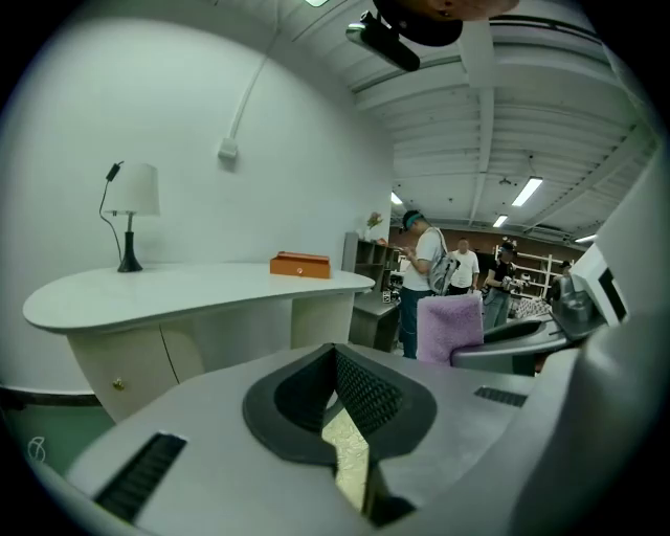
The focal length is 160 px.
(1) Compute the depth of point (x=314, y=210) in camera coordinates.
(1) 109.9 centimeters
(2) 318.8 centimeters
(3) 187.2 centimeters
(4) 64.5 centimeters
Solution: (1)
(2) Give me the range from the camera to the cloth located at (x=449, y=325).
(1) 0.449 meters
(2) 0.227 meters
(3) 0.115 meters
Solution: (3)
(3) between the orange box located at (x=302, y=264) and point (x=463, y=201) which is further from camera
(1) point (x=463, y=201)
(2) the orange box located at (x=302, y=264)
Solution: (1)
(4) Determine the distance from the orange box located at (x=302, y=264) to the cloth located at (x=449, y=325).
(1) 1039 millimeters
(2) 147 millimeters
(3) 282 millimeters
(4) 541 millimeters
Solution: (4)
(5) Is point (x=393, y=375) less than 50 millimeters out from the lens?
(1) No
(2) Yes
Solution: (1)
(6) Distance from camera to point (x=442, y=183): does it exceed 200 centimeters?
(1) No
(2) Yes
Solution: (2)
